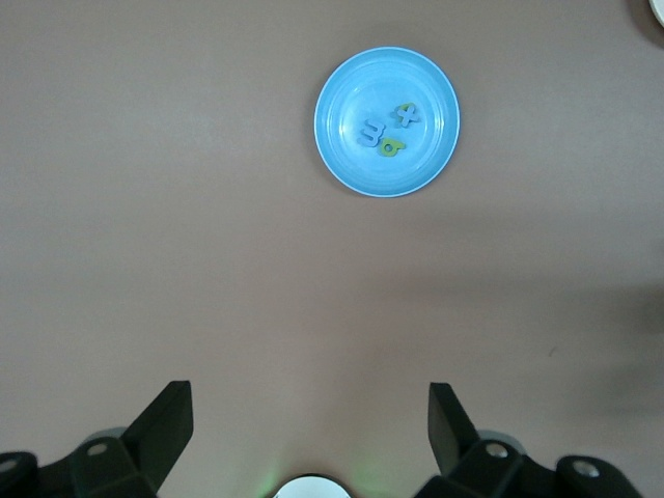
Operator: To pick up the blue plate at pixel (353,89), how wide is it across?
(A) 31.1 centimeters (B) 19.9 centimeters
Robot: (B) 19.9 centimeters
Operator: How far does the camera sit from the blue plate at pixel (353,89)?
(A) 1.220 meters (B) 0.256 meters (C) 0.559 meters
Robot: (C) 0.559 meters
